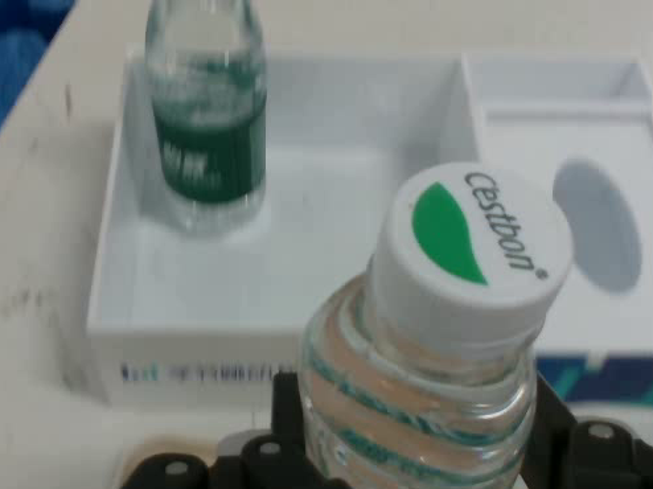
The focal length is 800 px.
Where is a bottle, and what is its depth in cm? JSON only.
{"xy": [205, 53], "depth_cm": 37.0}
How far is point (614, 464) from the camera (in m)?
0.139
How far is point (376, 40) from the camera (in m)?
0.592
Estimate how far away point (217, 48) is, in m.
0.370
